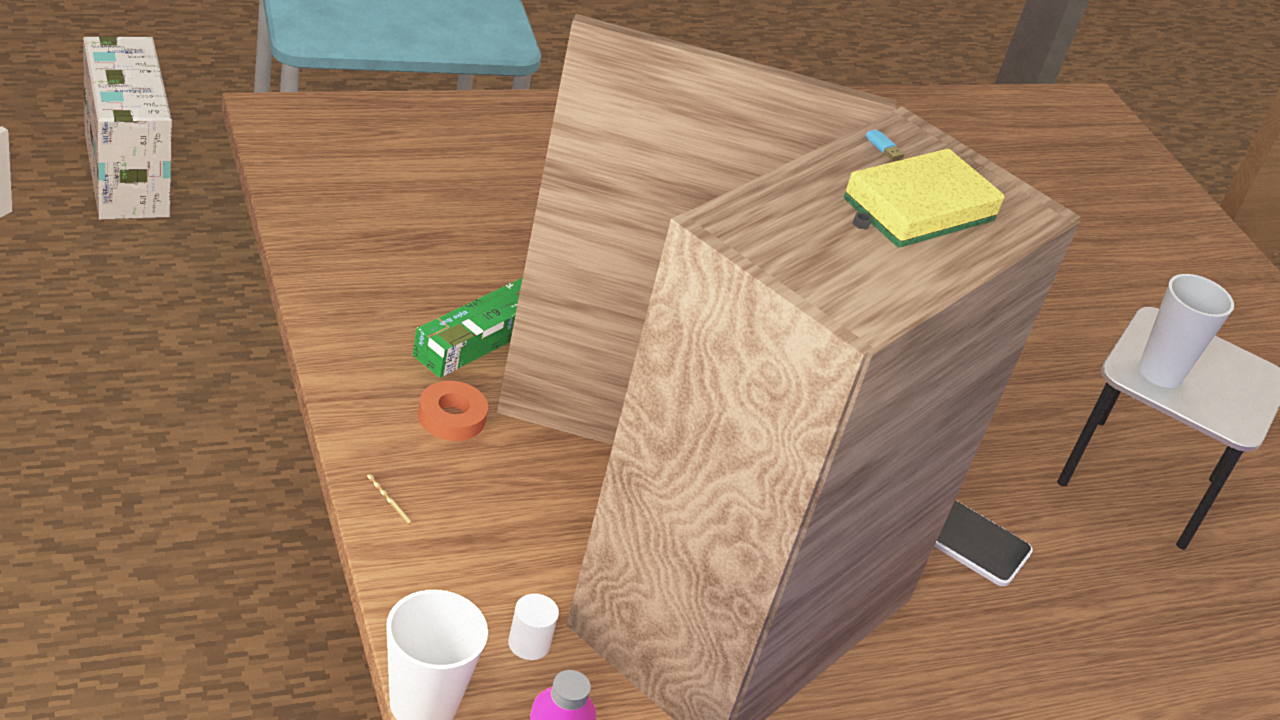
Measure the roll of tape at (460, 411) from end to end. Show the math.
True size ≈ 6.8 cm
Endpoints: (419, 406), (486, 415)
Size in pixels = √((486 − 419)² + (415 − 406)²) = 68 px
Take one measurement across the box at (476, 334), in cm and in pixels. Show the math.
True size ≈ 5.6 cm
Endpoints: (462, 306), (486, 353)
Size in pixels = √((486 − 462)² + (353 − 306)²) = 53 px
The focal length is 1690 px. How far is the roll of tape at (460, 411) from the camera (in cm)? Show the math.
Distance = focal length × true size ÷ size in pixels = 1690 × 6.8 ÷ 68 = 169.0 cm
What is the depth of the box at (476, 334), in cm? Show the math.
Distance = focal length × true size ÷ size in pixels = 1690 × 5.6 ÷ 53 = 178.6 cm
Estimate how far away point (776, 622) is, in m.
1.37
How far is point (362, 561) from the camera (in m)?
1.56
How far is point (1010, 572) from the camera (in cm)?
170.5
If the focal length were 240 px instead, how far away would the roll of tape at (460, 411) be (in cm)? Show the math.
Distance = focal length × true size ÷ size in pixels = 240 × 6.8 ÷ 68 = 24.0 cm
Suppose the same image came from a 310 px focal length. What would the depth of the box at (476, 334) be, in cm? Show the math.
Distance = focal length × true size ÷ size in pixels = 310 × 5.6 ÷ 53 = 32.8 cm
